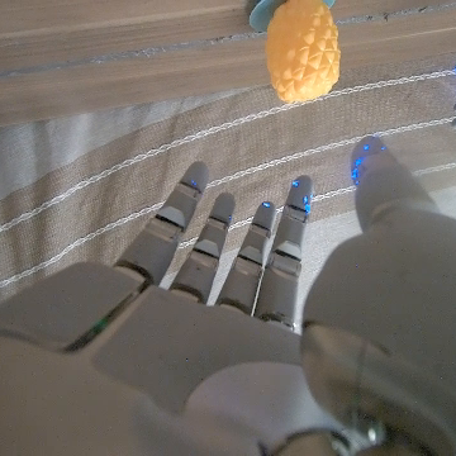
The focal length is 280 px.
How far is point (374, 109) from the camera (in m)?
0.677
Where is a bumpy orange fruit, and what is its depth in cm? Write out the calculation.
Location: (300, 57)
Opposite edges: (265, 51), (340, 51)
Size in the image = 340 - 265 = 75 px
True size ≈ 8.1 cm
Distance = focal length · true size / size in the image = 280 · 8.1 / 75 = 30.2 cm
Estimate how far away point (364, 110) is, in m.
0.673
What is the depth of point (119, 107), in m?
0.585
